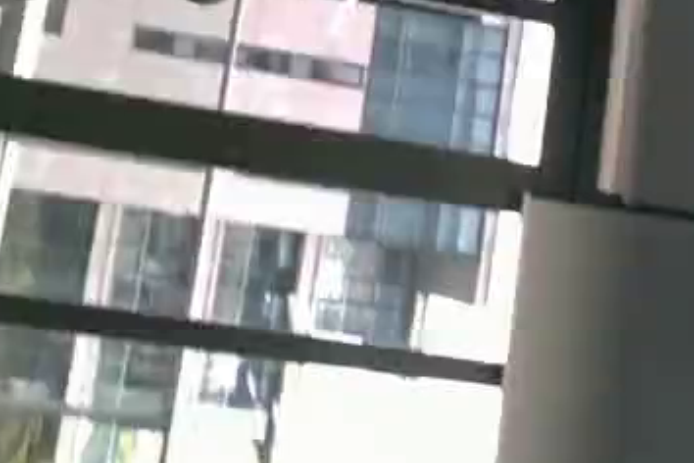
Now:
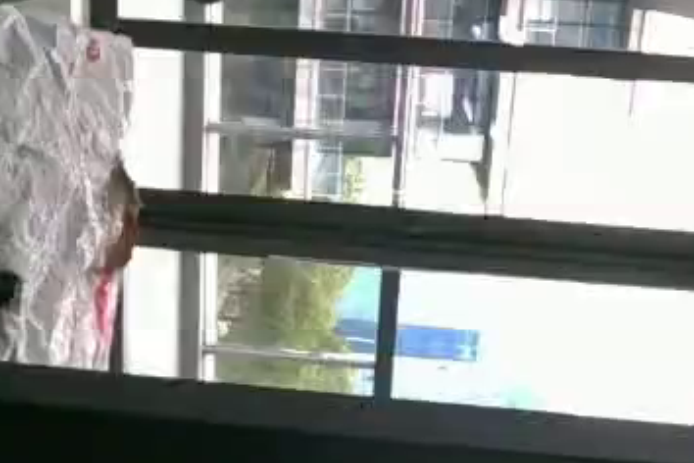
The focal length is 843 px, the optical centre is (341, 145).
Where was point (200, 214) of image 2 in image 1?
out of view
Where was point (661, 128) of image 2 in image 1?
[425, 424]
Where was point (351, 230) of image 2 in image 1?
out of view
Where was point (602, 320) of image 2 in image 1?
out of view
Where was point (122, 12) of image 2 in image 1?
out of view
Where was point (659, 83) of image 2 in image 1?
[426, 378]
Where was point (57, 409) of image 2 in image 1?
out of view
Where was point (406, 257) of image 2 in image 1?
out of view
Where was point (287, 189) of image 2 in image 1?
out of view
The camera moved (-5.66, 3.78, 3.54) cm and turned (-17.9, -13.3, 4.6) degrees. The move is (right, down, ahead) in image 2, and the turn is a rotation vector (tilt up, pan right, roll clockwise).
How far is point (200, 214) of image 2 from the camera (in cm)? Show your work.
Match in image 1: out of view, so can't triangulate
Depth ≈ 240.6 cm
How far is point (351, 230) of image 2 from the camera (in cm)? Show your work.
Match in image 1: out of view, so can't triangulate
Depth ≈ 231.4 cm
